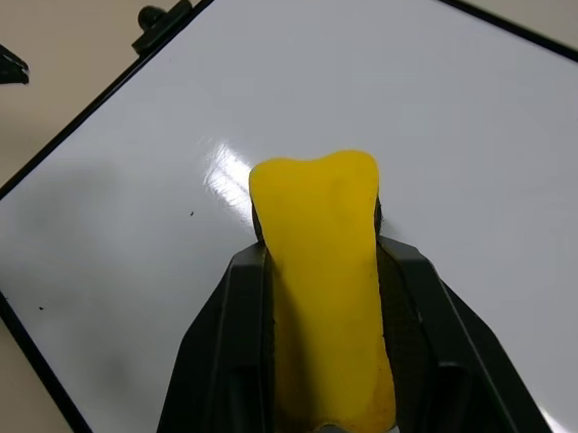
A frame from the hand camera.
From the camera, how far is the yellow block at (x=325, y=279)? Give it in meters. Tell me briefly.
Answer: About 0.092 m.
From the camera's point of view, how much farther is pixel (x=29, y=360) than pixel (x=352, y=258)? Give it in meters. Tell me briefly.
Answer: Pixel (x=29, y=360) is farther by 0.025 m.
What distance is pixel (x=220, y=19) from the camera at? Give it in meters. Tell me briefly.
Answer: Roughly 0.157 m.
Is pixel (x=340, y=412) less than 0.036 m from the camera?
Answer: No.
